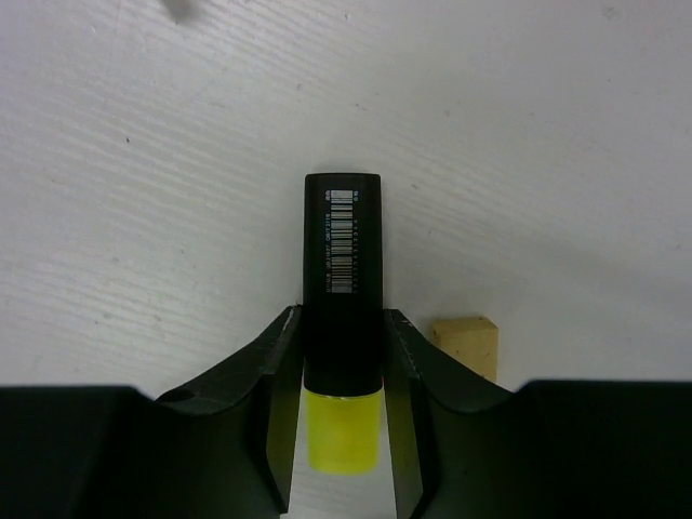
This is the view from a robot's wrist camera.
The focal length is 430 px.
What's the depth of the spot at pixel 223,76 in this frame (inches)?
5
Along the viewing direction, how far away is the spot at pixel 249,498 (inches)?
3
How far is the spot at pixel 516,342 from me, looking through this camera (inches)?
6
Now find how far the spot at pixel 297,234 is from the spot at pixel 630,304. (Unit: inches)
5
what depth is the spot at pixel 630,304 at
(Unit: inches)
6
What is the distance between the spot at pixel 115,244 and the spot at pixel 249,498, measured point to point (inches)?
4
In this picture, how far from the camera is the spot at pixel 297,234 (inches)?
6
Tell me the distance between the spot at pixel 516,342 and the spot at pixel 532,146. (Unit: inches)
3
